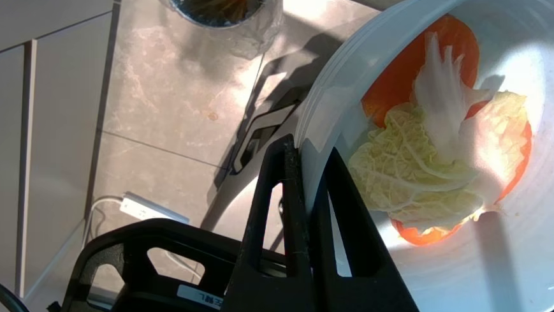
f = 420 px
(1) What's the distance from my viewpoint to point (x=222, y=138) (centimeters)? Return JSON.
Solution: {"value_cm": 114.0}
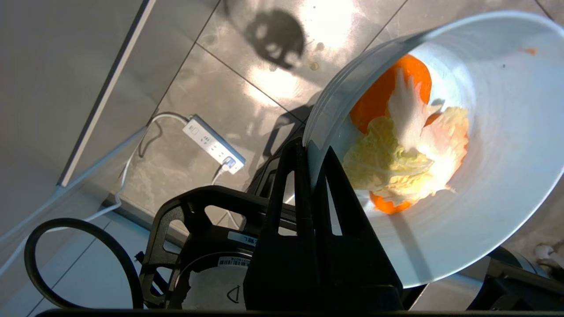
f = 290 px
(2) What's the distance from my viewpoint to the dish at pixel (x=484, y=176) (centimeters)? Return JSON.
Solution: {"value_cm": 19.9}
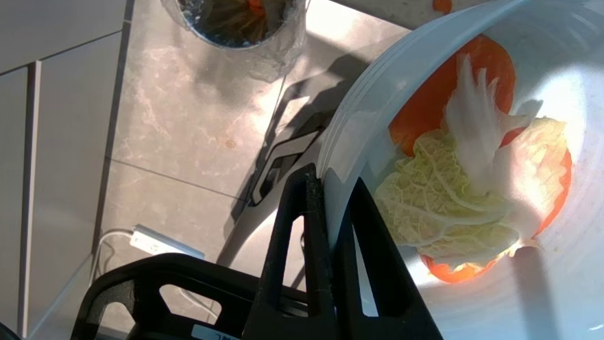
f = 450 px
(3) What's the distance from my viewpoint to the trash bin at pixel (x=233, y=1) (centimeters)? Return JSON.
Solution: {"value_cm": 76.5}
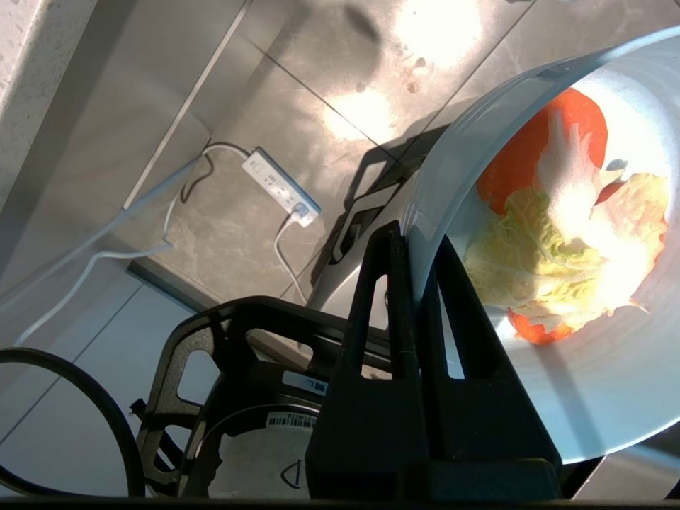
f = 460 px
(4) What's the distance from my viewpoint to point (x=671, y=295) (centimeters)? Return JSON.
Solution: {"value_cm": 20.4}
